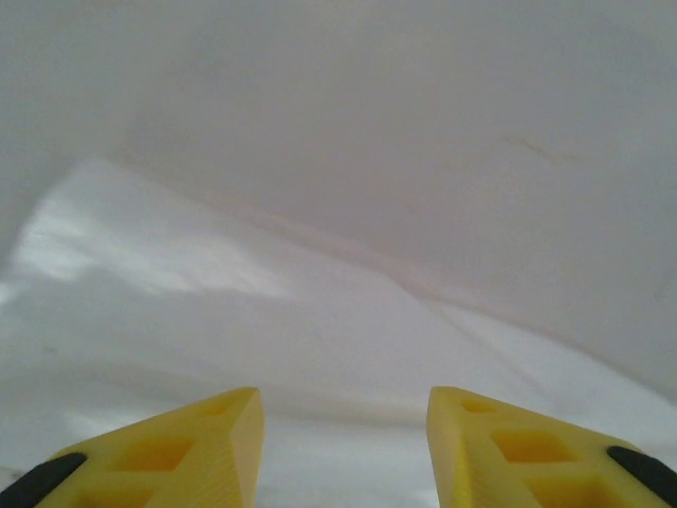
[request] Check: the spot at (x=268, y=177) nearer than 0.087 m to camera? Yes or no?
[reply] no
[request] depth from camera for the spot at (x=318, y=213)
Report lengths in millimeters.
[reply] 222 mm
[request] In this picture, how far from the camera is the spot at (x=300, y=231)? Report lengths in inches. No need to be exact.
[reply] 9 in
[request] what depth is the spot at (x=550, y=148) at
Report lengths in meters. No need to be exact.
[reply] 0.27 m
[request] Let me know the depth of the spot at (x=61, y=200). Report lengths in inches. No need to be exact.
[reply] 7 in
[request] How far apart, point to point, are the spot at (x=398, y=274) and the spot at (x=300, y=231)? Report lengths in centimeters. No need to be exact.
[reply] 6 cm
